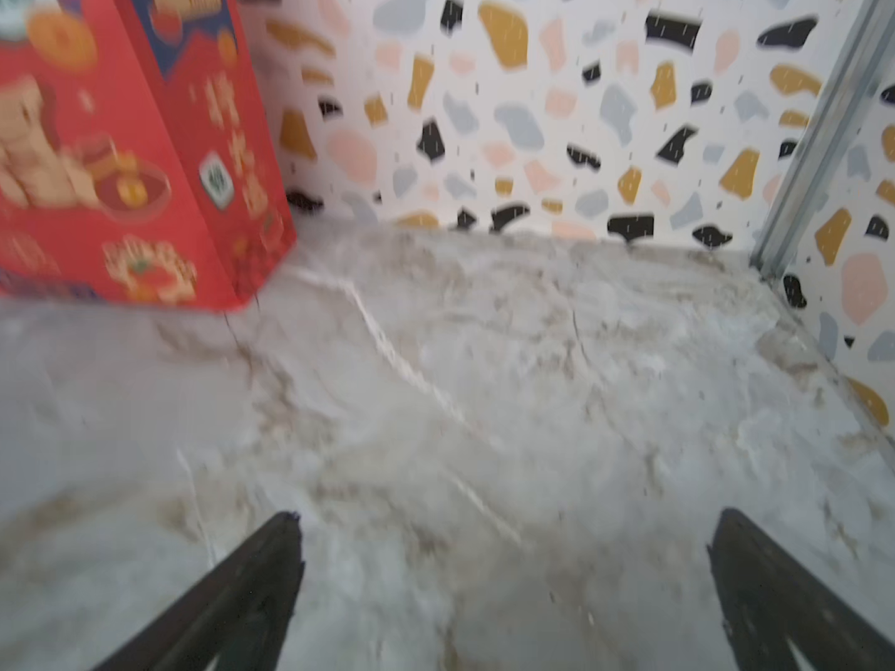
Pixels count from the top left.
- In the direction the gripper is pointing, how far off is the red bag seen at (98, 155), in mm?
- Roughly 209 millimeters ahead of the tips.
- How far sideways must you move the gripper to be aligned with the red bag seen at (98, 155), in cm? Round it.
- 26 centimeters left, roughly.
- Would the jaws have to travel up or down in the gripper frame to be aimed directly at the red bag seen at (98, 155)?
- It's up in the gripper's frame.
